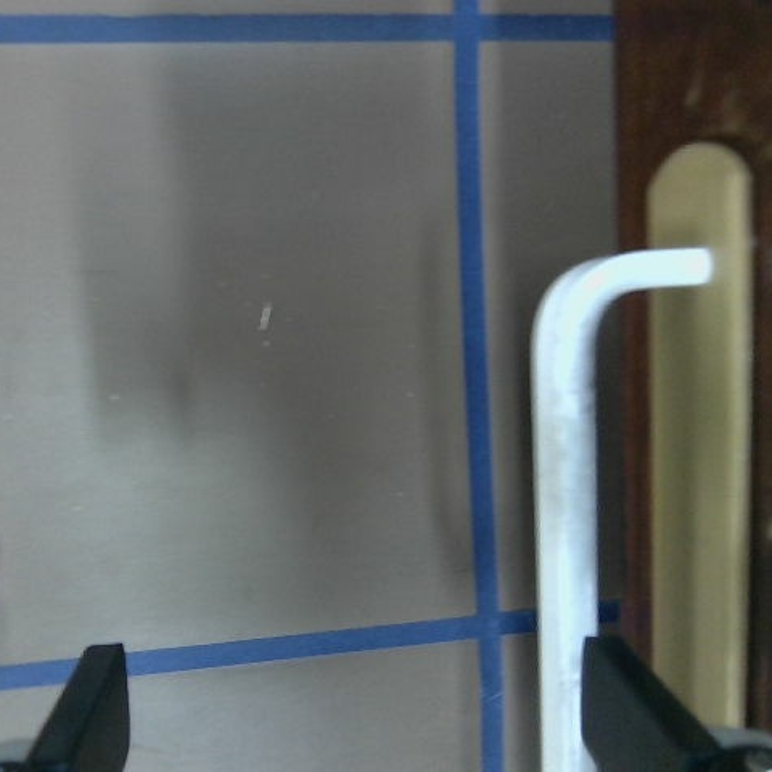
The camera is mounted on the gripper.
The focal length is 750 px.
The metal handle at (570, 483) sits 7.8 cm from the gripper's fingertips.
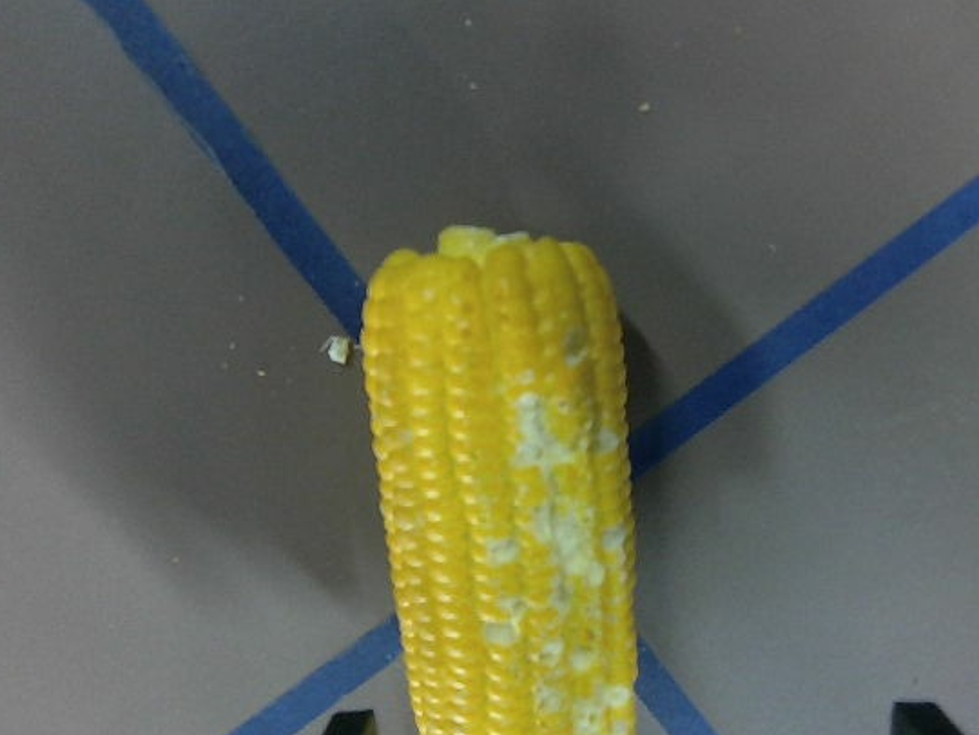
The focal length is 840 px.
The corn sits 3.9 cm from the gripper's fingertips.
